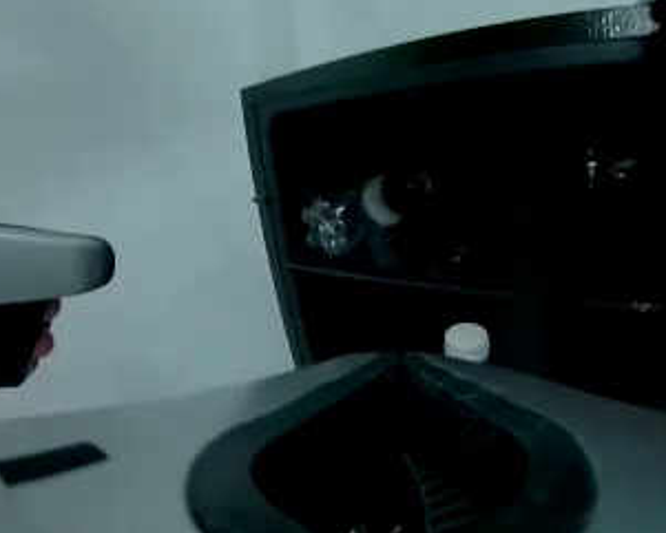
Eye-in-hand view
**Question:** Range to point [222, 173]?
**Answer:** 66.8 cm

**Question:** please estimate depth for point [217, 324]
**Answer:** 70.6 cm

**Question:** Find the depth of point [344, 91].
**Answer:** 22.7 cm

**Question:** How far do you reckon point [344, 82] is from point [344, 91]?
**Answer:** 0.7 cm

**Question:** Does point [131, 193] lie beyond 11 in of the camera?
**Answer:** Yep

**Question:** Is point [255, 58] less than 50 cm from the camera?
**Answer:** Nope

